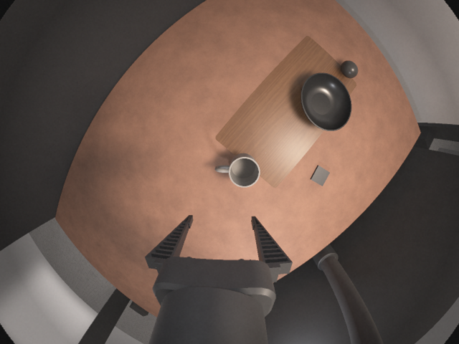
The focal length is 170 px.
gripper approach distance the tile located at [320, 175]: 10.8 inches.
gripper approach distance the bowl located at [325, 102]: 11.4 inches.
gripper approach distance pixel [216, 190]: 11.4 inches.
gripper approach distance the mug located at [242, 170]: 11.3 inches.
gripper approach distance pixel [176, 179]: 11.6 inches.
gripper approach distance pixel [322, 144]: 11.3 inches.
